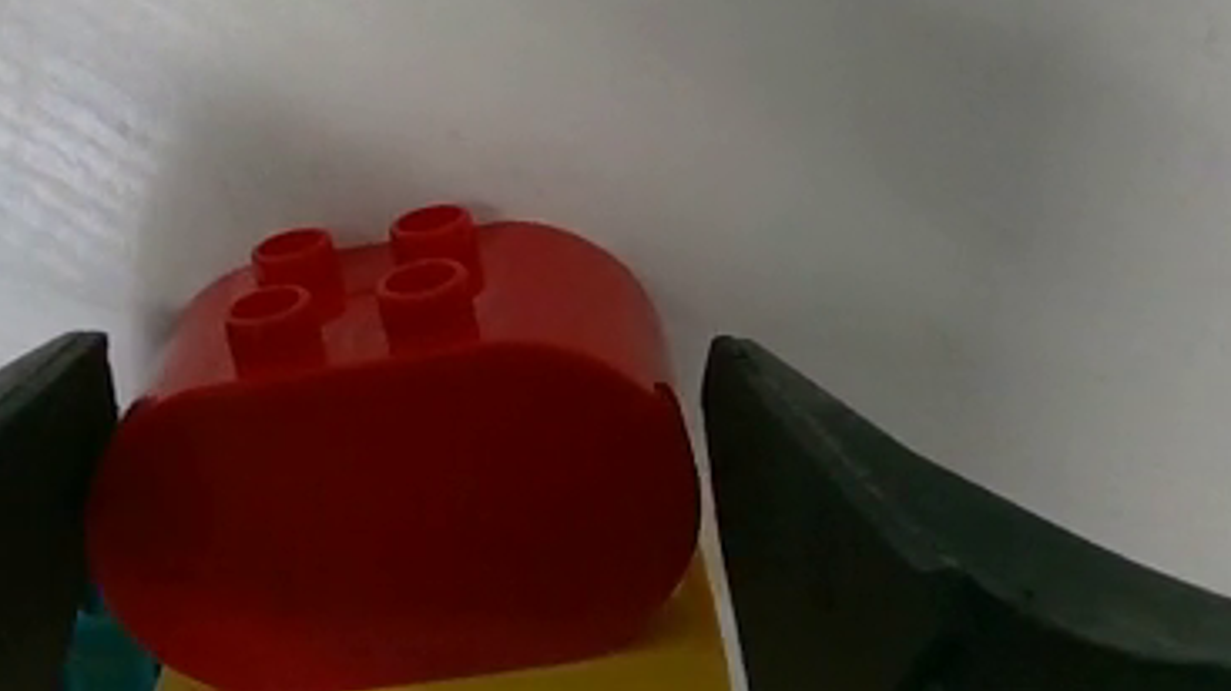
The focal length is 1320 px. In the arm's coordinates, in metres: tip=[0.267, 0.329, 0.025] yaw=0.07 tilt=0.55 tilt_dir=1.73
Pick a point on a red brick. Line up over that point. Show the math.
Red brick: pixel (394, 461)
Spot straight below the gripper: (403, 367)
Error right in the image ≈ 0.001 m
Error up in the image ≈ 0.005 m, after correcting for the viewing angle (in raw pixels, the point is below the landing spot)
Image right, in the arm's axes = (cos(yaw), sin(yaw)) = (cos(0.07), sin(0.07)) = (0.998, 0.070)
Image up, in the arm's axes = (-sin(yaw), cos(yaw)) = (-0.070, 0.998)
Move = error right × image right + error up × image up = 0.001 × (0.998, 0.070) + 0.005 × (-0.070, 0.998) = (0.001, 0.005) m
Target = tip + move = (0.267, 0.329) + (0.001, 0.005) = (0.268, 0.334) m
Distance to move = √(0.001² + 0.005²) = 0.005 m
Already lined up (within 0.02 m)? 0.005 < 0.02, so yes
